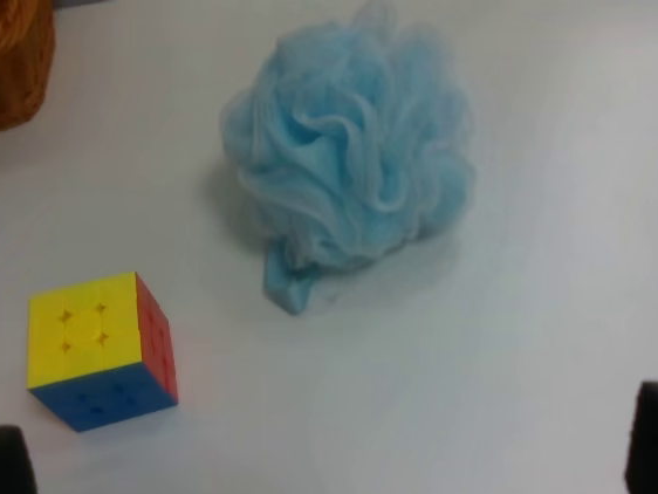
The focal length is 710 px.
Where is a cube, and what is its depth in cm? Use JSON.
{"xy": [100, 340], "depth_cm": 29.1}
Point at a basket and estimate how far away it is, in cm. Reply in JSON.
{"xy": [19, 23], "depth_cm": 38.6}
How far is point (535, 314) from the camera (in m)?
0.343
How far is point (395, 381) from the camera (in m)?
0.329
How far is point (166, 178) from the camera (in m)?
0.406
